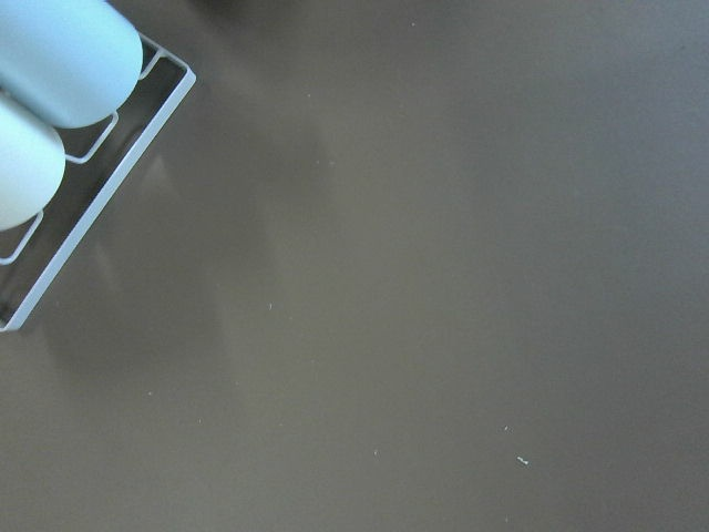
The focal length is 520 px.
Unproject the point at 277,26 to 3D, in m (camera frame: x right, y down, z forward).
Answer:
(-0.055, -0.173, 0.368)

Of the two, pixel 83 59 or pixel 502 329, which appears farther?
pixel 502 329

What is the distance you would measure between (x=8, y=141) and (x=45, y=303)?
0.475 feet

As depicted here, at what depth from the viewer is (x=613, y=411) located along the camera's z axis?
34.6 centimetres

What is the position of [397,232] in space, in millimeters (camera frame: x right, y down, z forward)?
(29, -25, 356)

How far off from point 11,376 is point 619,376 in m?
0.42

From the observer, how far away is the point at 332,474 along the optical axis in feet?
1.14

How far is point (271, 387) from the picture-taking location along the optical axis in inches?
13.84

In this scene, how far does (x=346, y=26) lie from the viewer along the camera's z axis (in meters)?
0.37

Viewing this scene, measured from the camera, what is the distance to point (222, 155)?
0.36 m

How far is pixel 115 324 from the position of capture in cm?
35.7

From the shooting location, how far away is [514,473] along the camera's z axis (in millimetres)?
345

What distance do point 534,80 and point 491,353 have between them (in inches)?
7.59

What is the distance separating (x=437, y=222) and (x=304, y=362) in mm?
133

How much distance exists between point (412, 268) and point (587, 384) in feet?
0.46

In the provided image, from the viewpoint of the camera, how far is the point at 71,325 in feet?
1.17

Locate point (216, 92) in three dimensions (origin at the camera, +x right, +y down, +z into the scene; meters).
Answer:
(-0.098, -0.125, 0.365)

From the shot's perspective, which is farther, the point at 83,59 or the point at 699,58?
the point at 699,58

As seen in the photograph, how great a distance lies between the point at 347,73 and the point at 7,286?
281mm

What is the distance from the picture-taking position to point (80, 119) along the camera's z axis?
10.67 inches
